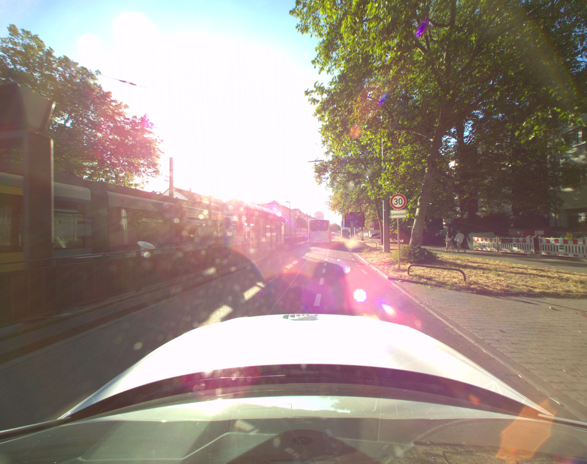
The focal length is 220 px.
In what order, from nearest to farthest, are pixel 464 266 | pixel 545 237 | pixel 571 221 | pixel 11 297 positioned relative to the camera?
pixel 11 297
pixel 464 266
pixel 545 237
pixel 571 221

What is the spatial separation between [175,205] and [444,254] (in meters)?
15.9

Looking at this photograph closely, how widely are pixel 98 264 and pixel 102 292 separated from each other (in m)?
0.55

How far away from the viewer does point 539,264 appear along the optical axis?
31.8 feet

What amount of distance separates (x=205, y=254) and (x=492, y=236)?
20955 mm

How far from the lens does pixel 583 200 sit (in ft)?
50.3

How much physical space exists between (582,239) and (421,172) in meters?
7.96

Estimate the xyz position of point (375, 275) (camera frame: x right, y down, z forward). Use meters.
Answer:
(2.79, 1.57, 7.83)

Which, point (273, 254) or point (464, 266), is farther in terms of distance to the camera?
point (273, 254)

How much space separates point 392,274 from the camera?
755 centimetres

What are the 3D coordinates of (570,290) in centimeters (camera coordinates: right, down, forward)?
(649, 140, 522)

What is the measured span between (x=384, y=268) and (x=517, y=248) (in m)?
14.2

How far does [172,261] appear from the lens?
600cm

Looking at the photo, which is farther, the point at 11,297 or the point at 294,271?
the point at 294,271

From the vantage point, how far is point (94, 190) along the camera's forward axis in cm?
649

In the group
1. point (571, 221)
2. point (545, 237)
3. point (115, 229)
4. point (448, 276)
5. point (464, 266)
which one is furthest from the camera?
point (571, 221)

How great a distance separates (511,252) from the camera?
14295mm

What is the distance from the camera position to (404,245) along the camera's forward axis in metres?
11.2

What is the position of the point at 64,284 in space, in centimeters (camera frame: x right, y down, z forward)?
(-384, 88, 362)

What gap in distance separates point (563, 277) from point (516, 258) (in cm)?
716

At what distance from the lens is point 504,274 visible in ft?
22.9

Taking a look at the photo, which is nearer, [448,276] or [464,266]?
[448,276]

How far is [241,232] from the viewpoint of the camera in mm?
16722
